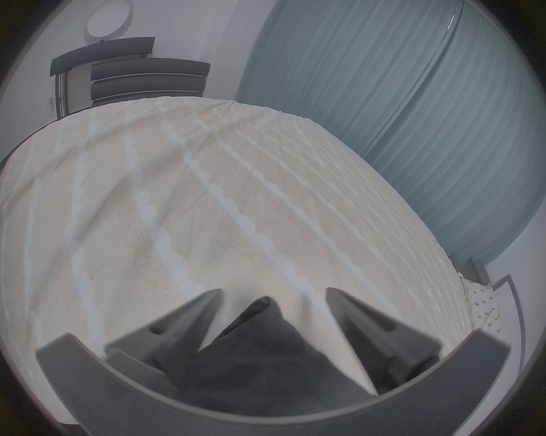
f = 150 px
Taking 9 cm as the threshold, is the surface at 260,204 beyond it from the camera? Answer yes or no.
Yes.
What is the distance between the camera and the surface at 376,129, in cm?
About 88.6 cm.
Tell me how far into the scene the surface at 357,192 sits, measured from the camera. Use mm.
About 355 mm.
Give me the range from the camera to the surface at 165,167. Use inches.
About 6.0 in.
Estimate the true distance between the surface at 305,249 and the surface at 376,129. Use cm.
About 127.9 cm.
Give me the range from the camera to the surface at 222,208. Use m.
About 0.153 m.
